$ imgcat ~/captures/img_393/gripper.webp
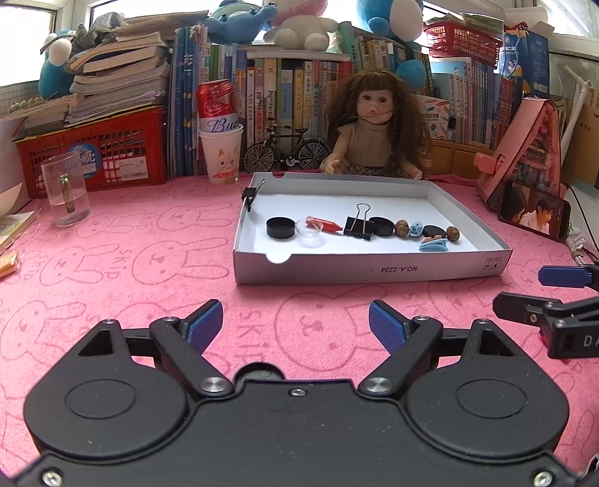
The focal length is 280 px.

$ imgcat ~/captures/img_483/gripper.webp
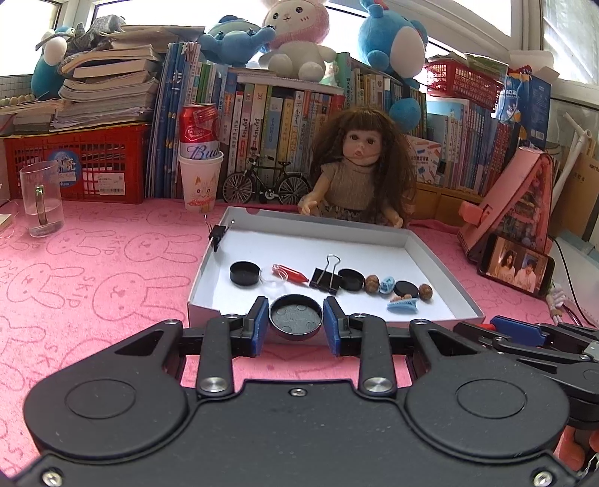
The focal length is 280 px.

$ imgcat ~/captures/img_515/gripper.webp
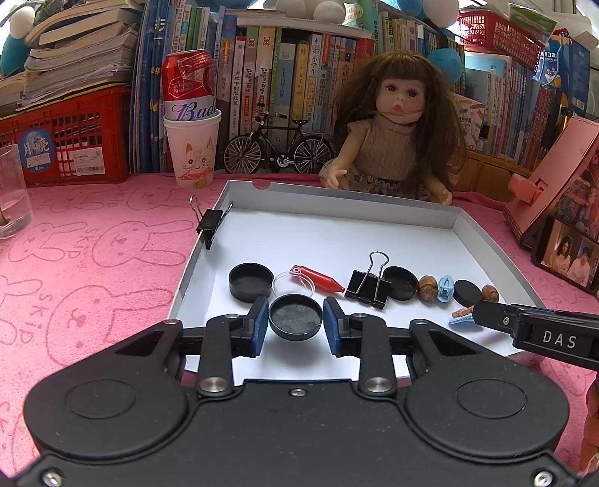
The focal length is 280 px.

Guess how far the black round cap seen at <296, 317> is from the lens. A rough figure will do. ~0.16m
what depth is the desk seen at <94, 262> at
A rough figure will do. ~0.21m
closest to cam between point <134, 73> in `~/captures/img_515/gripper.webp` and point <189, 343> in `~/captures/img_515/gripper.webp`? point <189, 343> in `~/captures/img_515/gripper.webp`
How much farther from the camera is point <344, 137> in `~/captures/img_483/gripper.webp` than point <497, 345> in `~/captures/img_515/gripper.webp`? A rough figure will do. 0.27m
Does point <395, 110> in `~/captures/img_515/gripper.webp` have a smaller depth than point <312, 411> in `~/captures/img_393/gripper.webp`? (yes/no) no
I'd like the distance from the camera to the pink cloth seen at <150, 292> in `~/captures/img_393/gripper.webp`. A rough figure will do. ~0.22m
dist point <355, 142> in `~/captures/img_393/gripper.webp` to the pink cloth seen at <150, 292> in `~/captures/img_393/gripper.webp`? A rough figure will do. ~0.40m
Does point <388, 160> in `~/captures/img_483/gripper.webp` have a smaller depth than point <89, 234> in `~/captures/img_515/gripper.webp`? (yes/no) no
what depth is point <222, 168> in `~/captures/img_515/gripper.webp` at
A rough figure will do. ~0.42m
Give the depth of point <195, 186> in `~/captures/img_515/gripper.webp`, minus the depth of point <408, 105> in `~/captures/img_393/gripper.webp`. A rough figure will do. -0.06m
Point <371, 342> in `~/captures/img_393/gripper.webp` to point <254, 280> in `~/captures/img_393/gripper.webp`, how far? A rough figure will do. ~0.11m
